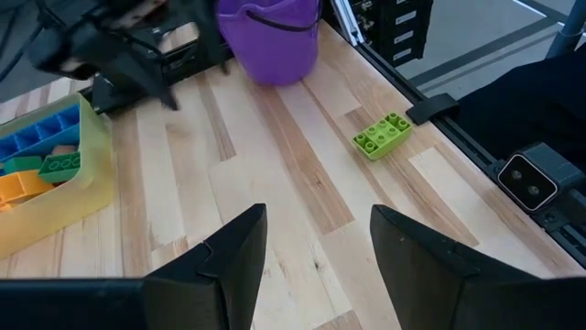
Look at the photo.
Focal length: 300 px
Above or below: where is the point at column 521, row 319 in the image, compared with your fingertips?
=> Below.
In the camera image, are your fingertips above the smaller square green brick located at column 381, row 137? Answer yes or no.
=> No.
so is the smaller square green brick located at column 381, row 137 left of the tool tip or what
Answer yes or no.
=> No.
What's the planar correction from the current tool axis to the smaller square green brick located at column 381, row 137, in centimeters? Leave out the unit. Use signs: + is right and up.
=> [9, -3]
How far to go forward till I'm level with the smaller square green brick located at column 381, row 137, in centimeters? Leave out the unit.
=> 23
